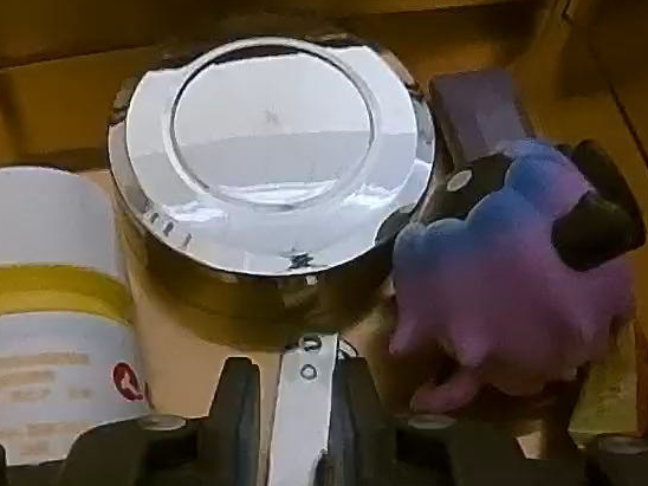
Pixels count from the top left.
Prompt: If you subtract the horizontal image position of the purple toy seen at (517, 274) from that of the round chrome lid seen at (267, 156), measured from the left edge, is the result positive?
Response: no

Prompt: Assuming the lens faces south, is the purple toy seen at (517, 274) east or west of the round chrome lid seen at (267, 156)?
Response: west

